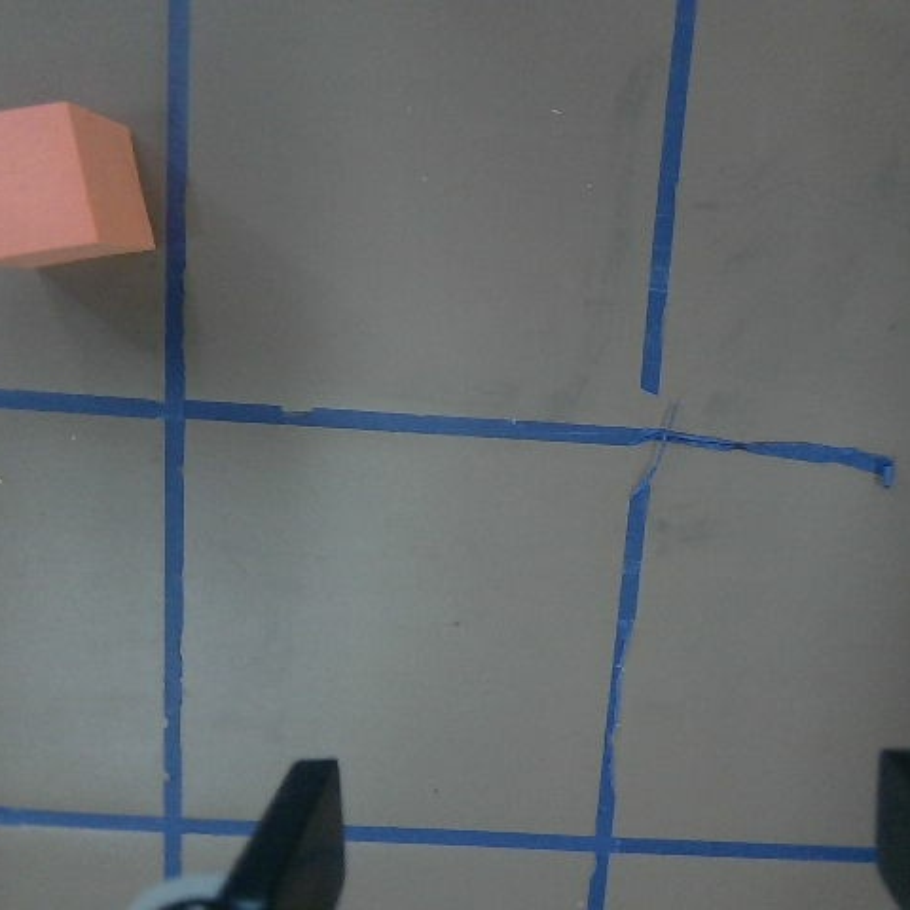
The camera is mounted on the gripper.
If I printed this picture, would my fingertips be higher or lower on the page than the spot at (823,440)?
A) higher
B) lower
B
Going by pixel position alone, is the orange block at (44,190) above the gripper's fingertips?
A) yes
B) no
A
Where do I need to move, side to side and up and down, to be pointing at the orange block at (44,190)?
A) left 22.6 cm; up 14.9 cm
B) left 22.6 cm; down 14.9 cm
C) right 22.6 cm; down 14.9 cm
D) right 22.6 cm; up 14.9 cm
A
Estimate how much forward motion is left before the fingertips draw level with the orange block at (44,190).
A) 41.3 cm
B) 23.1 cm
B
